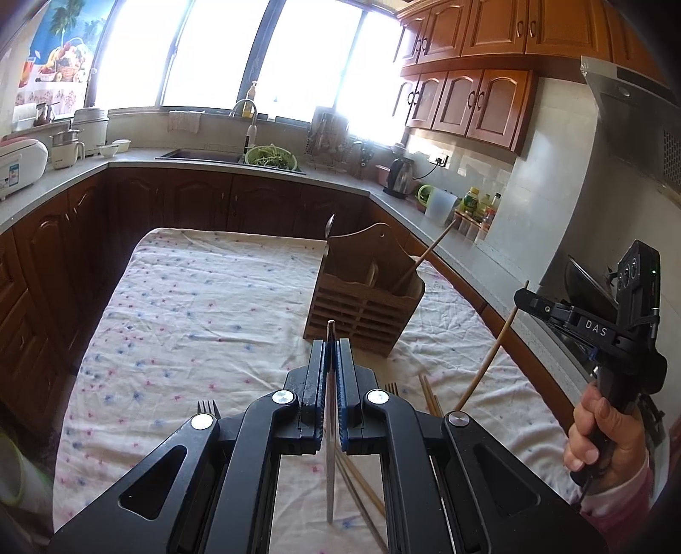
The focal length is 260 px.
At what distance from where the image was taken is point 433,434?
6.0 centimetres

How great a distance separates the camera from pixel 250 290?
1.497ft

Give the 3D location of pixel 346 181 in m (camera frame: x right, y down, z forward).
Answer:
(0.107, -0.552, 1.413)

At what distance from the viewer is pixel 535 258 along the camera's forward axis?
746 mm

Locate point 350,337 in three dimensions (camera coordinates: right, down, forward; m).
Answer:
(0.035, 0.088, 0.392)

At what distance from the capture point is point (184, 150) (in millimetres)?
1348

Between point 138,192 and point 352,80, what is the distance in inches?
65.63

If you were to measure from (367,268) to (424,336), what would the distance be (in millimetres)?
197

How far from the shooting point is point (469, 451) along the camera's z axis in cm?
4.7

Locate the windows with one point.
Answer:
(273,56)

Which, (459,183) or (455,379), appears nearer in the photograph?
(455,379)

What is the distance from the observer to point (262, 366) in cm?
32.7

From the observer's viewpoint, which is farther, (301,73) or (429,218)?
(301,73)

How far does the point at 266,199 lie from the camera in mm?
1248

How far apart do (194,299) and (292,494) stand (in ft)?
1.067

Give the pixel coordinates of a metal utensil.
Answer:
(330, 426)

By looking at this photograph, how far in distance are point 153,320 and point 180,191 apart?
3.361 ft

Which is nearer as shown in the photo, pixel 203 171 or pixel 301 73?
pixel 203 171

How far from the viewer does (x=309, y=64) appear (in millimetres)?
1447
